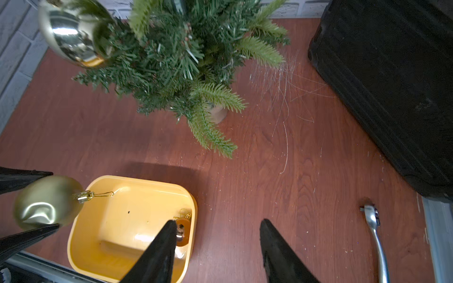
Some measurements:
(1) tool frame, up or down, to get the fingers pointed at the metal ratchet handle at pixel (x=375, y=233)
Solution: down
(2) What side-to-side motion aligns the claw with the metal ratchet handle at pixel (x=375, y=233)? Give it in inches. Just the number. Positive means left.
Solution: -11.1
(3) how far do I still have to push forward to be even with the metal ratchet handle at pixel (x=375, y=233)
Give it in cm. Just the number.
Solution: 12.6
